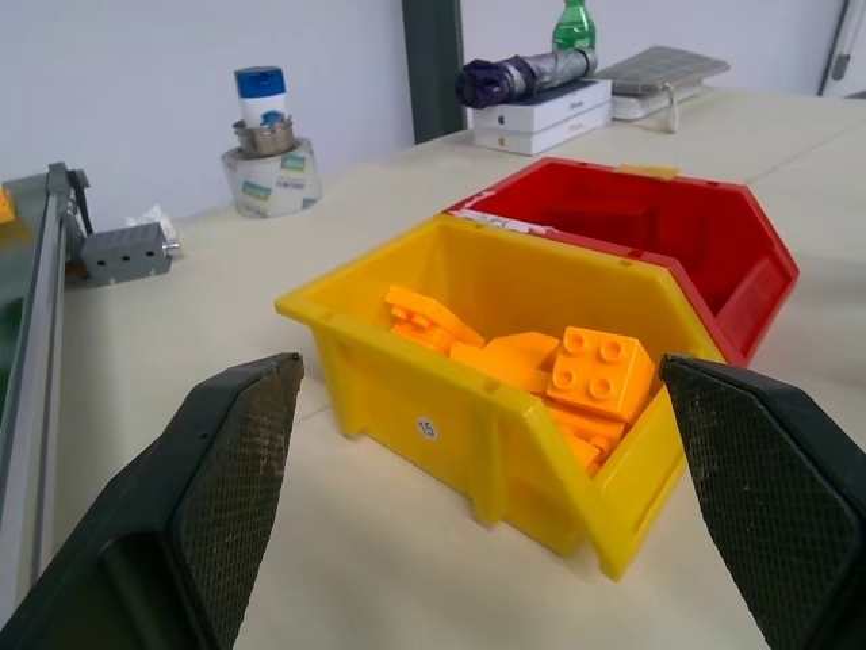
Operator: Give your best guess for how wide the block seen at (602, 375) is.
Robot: Looks like 41 mm.
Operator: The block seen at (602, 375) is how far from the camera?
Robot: Approximately 211 mm.
